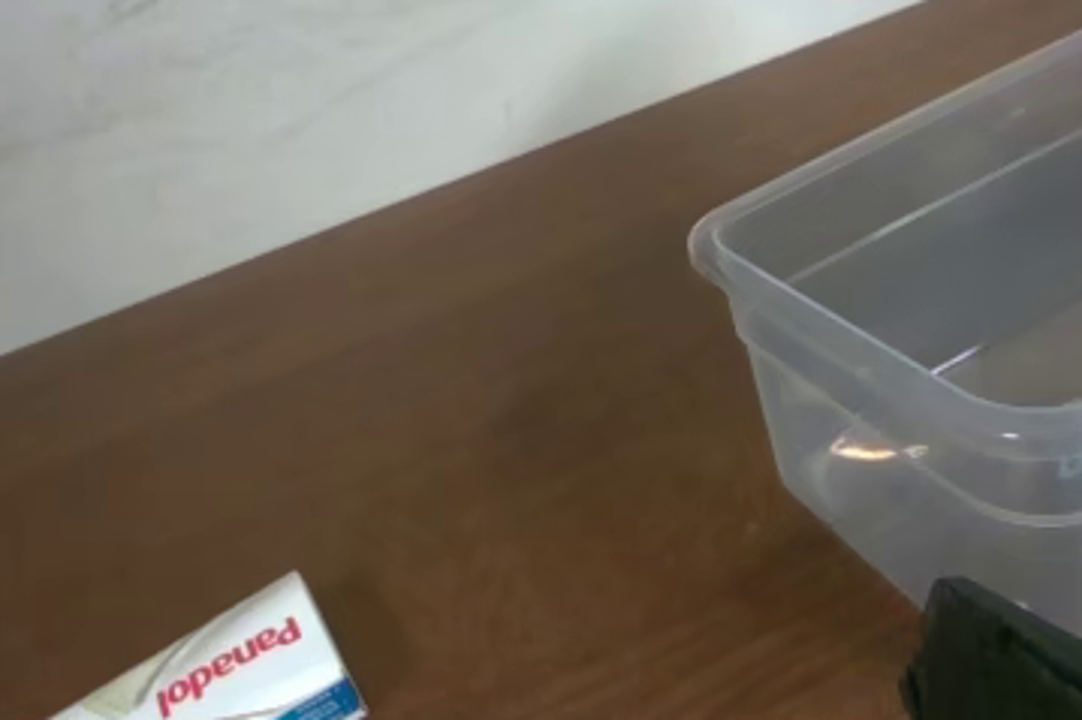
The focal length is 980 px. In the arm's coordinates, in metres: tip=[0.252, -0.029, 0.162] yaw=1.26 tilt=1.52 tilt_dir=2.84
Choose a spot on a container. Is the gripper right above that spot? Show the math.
Container: pixel (1065, 429)
Where the gripper would land: below the image
Error right in the image: about 0.105 m
Error up in the image: about 0.089 m
Image right, in the arm's axes = (cos(yaw), sin(yaw)) = (cos(1.26), sin(1.26)) = (0.306, 0.952)
Image up, in the arm's axes = (-sin(yaw), cos(yaw)) = (-0.952, 0.306)
Move = error right * image right + error up * image up = 0.105 * (0.306, 0.952) + 0.089 * (-0.952, 0.306) = (-0.053, 0.127) m
Goal = tip + move = (0.252, -0.029) + (-0.053, 0.127) = (0.199, 0.098) m
Length of the move = sqrt((-0.053)^2 + 0.127^2) = 0.138 m
Lined up (within 0.02 m)? 0.138 >= 0.02, so no
